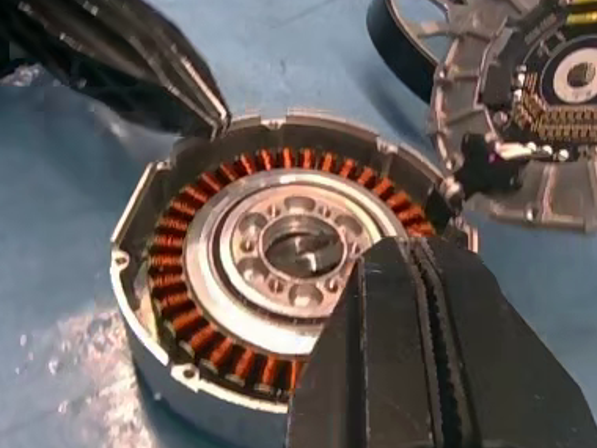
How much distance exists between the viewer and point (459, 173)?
7.11 inches

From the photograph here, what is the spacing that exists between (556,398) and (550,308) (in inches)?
5.73

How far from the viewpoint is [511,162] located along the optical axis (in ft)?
0.557

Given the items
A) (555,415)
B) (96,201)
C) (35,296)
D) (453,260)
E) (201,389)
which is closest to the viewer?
(555,415)

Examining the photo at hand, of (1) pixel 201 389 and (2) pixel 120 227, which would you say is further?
(2) pixel 120 227

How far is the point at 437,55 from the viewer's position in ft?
0.767

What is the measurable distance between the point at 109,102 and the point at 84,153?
0.166ft

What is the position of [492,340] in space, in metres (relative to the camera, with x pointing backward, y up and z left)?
(-0.072, -0.013, -0.023)

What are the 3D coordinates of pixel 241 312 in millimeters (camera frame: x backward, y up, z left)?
(-158, -22, 14)

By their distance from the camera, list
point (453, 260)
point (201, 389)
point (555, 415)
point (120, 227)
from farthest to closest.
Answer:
1. point (120, 227)
2. point (201, 389)
3. point (453, 260)
4. point (555, 415)

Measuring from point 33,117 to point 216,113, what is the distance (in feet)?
0.335

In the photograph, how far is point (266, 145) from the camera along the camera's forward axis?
196 millimetres

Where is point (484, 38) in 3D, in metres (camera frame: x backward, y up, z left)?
(-0.190, 0.059, -0.059)

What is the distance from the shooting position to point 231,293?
0.528 ft

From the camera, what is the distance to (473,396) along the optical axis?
0.064 meters

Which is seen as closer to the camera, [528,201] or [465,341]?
[465,341]

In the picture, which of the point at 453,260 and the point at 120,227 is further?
the point at 120,227

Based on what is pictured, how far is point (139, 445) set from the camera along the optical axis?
0.163 m

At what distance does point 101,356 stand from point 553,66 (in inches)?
6.01

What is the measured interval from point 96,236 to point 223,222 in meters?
0.050

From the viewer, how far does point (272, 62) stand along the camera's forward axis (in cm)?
26.0

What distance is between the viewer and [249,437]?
0.155 metres
